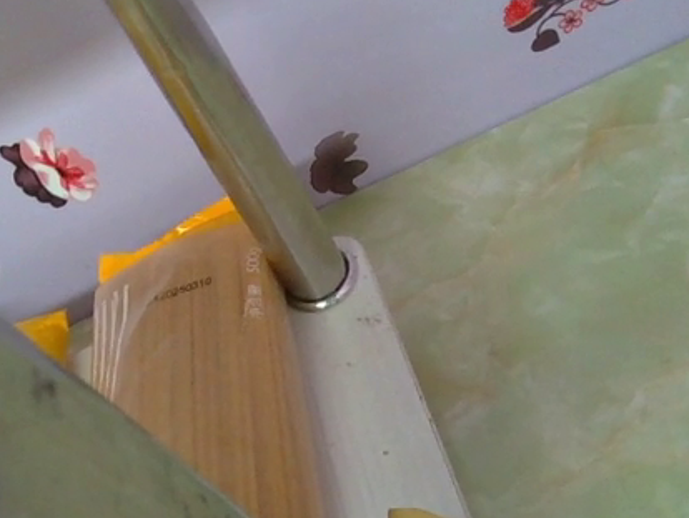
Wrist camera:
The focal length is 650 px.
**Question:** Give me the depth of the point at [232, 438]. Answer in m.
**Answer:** 0.190 metres.

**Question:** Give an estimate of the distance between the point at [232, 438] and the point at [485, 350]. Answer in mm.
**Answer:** 136 millimetres.

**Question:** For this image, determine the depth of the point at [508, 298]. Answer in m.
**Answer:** 0.298 metres.

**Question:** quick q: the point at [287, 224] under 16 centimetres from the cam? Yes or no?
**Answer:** No.

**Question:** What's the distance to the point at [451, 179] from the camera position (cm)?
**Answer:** 35.2 centimetres.

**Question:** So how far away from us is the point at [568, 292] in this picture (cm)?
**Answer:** 29.1 centimetres.

